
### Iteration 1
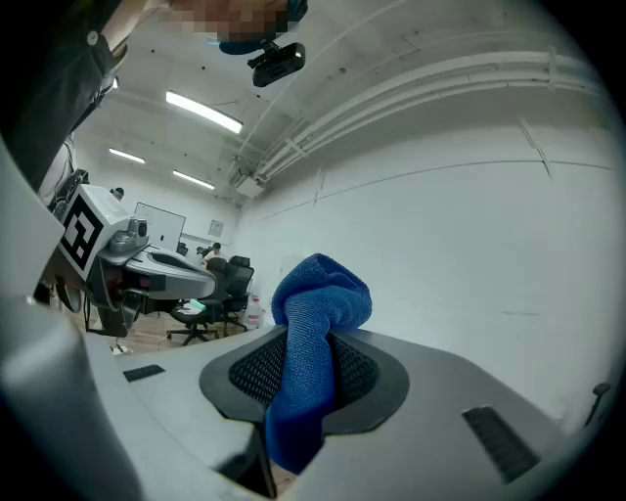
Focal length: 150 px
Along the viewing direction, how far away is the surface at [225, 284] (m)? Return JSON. {"answer_m": 1.56}
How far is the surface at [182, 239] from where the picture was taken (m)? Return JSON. {"answer_m": 3.92}
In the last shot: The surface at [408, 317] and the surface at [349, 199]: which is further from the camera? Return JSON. {"answer": "surface at [349, 199]"}

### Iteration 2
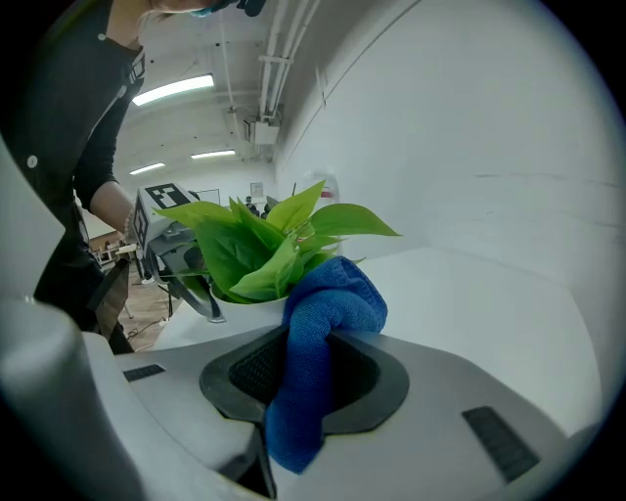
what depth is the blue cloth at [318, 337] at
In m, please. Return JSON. {"answer_m": 0.08}
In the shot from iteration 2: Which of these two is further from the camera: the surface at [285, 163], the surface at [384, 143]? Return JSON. {"answer": "surface at [285, 163]"}
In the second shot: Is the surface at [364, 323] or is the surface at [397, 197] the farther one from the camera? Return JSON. {"answer": "surface at [397, 197]"}

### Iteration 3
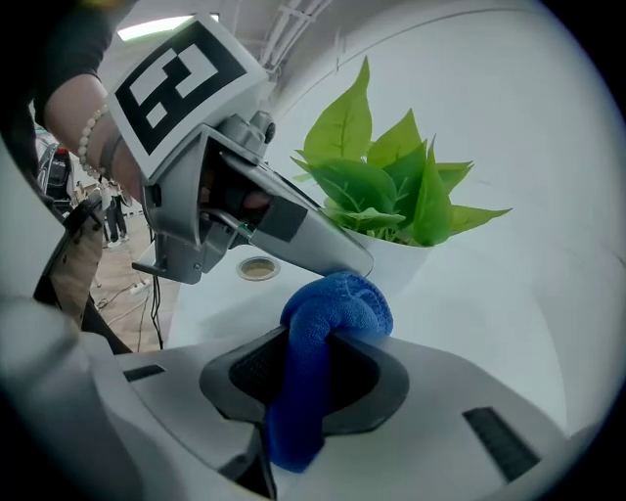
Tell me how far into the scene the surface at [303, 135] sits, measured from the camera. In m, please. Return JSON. {"answer_m": 1.58}
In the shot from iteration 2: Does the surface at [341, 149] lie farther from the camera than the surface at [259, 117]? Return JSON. {"answer": false}
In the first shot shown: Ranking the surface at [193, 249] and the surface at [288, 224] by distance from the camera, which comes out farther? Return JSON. {"answer": "surface at [193, 249]"}
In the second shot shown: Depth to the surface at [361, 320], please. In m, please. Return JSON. {"answer_m": 0.09}
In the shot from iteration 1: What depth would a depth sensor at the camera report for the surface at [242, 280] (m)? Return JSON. {"answer_m": 2.23}
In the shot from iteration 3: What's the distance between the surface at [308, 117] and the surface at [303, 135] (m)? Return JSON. {"answer_m": 0.22}
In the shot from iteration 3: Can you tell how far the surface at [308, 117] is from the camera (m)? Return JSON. {"answer_m": 1.43}
